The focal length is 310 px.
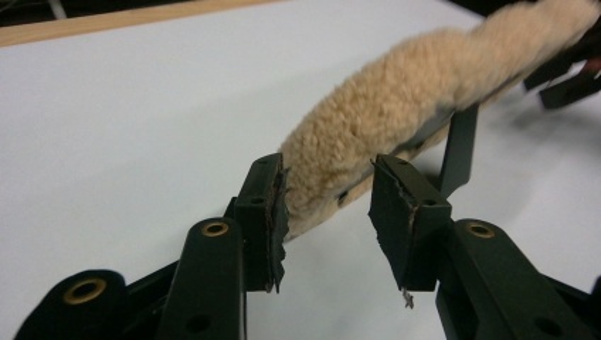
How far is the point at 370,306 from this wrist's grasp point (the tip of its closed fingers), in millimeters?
99

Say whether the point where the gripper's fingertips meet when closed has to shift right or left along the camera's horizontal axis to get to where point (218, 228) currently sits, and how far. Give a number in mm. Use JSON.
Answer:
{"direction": "left", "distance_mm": 29}

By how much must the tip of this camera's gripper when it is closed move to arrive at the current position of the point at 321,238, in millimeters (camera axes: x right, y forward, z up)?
(3, 84, -41)

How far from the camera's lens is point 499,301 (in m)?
0.052

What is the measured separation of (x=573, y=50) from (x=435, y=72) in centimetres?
28.2

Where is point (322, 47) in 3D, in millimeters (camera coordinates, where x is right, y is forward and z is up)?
(27, 376, 150)

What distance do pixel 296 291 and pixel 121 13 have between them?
386 millimetres

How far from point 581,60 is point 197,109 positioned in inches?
14.06

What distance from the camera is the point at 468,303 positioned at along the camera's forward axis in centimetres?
6.5

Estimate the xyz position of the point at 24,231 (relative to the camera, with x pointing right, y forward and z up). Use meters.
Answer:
(-0.155, 0.172, -0.034)

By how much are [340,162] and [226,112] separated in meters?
0.188

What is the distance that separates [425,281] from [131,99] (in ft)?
0.876

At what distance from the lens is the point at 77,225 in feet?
0.584

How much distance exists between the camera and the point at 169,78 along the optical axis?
0.288 m

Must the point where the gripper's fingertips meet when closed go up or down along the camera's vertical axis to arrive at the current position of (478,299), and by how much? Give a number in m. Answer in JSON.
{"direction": "down", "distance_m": 0.022}

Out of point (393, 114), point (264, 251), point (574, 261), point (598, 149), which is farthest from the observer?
point (598, 149)

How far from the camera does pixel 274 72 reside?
12.58 inches

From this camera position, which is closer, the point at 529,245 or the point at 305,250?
the point at 305,250

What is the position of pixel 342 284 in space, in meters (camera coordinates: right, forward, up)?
(0.024, 0.177, -0.066)

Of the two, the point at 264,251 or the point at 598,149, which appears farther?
the point at 598,149

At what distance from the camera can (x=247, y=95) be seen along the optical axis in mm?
287

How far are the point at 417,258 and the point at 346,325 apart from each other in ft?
0.340

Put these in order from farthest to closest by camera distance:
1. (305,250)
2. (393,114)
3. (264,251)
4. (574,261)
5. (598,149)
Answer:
(598,149) > (574,261) > (305,250) > (393,114) > (264,251)

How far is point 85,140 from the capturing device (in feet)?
0.729

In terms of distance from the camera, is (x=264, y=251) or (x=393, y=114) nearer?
(x=264, y=251)

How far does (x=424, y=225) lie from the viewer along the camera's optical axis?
0.244ft

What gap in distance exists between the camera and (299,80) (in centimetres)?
31.7
